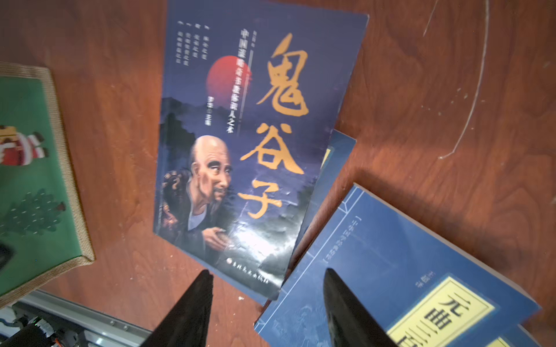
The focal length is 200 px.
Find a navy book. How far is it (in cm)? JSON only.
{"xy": [259, 62], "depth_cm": 13.5}
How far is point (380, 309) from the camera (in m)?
0.168
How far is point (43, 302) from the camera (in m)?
0.370
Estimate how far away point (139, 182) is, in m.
0.222
